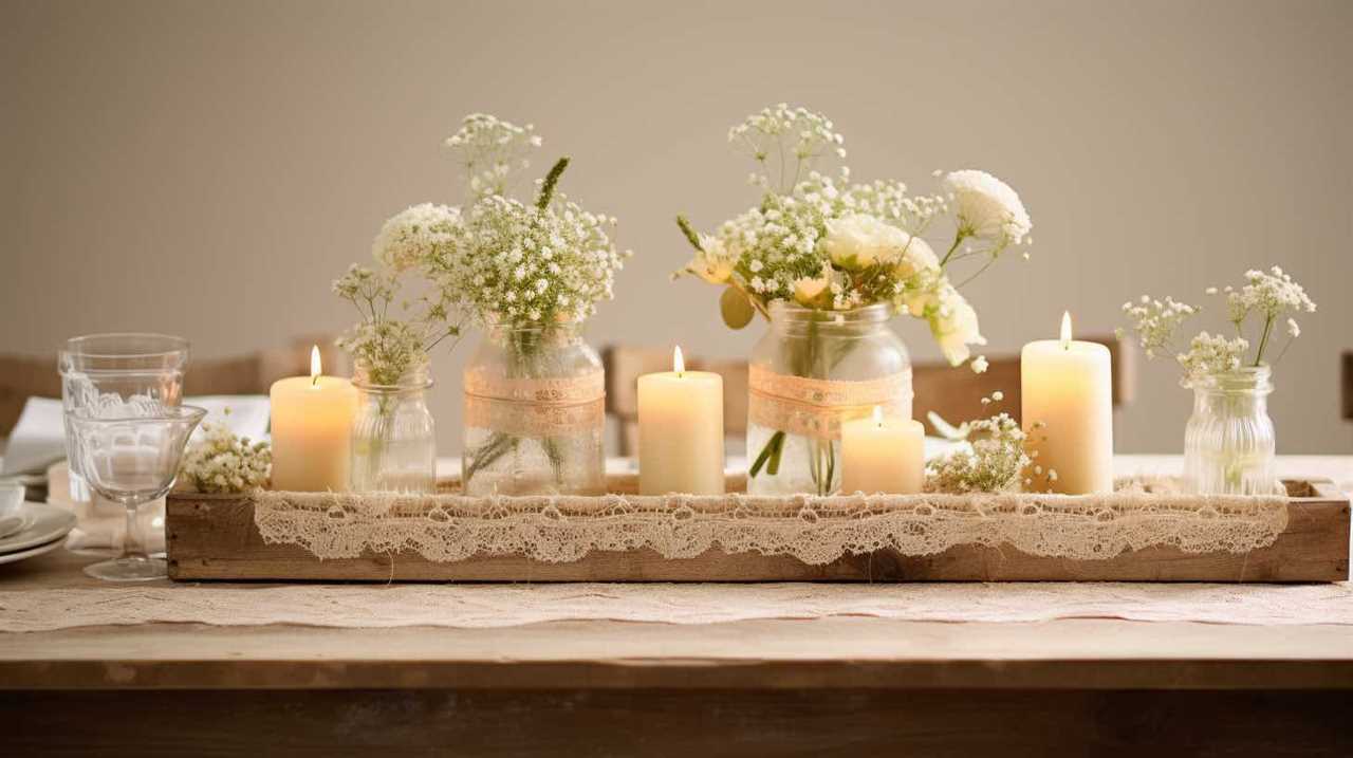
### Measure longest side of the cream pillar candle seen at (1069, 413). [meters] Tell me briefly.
That's around 0.13 meters.

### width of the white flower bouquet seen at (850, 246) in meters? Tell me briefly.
Probably around 0.27 meters.

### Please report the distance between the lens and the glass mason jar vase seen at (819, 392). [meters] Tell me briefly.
Somewhere near 1.57 meters.

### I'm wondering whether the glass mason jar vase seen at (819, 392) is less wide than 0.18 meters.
yep

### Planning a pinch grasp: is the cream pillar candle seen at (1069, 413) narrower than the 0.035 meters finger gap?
nope

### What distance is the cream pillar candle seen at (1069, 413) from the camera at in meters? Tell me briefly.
Its depth is about 1.60 meters.

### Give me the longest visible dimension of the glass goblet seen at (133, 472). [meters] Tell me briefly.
Probably 0.13 meters.

